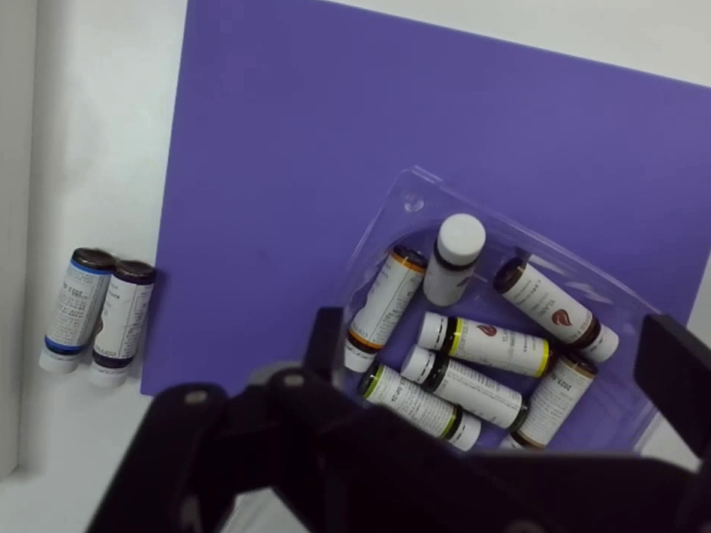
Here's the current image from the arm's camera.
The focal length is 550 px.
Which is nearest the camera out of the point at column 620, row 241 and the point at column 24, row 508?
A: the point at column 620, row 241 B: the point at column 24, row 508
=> A: the point at column 620, row 241
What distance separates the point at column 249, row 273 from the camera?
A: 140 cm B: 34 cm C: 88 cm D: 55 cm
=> B: 34 cm
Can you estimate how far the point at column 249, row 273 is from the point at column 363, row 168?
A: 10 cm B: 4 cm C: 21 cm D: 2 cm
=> A: 10 cm
